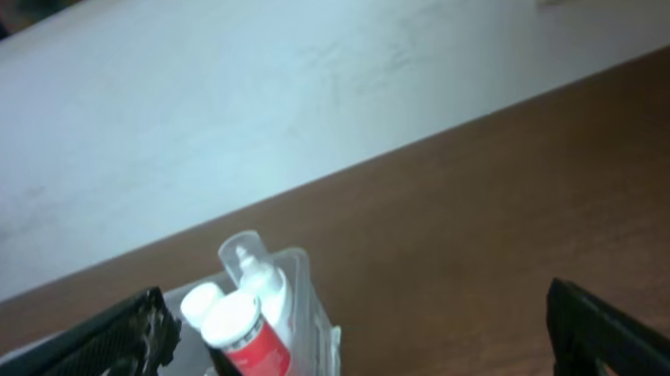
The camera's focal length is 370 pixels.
Prompt: Which way is the red bottle seen at [243, 337] from the hand, and how far along each of the hand's axes? Round it.
Response: 5 cm to the left, then 9 cm down, then 7 cm forward

